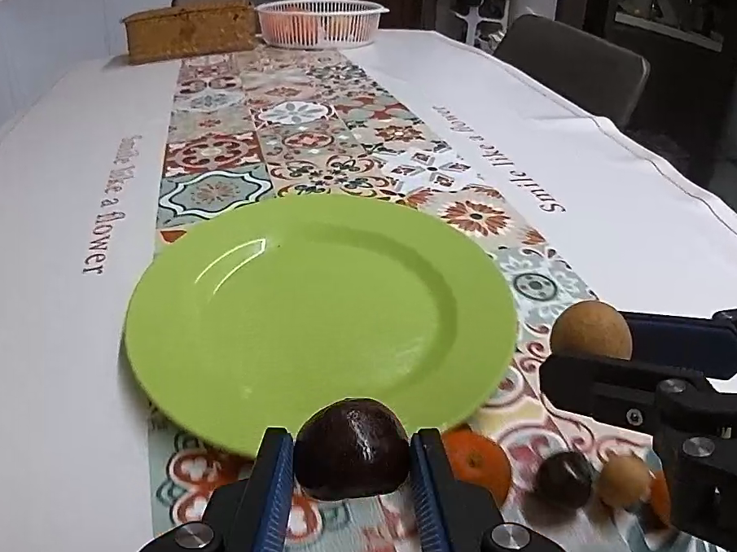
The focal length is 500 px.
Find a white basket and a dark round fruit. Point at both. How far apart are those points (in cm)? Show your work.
White basket: at (304, 21), depth ≈ 83.4 cm
Dark round fruit: at (354, 451), depth ≈ 11.1 cm
Gap in the image plane ≈ 59.7 cm
Depth gap = 83.4 - 11.1 = 72.3 cm
Straight-line distance = sqrt(gap in the image plane^2 + depth gap^2) = sqrt(59.7^2 + 72.3^2) = 93.8 cm
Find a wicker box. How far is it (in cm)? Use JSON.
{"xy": [218, 24], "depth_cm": 81.1}
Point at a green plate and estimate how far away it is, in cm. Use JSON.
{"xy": [286, 308], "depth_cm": 29.2}
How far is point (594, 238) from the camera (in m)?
0.374
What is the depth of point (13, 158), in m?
0.500
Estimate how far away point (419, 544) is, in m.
0.192
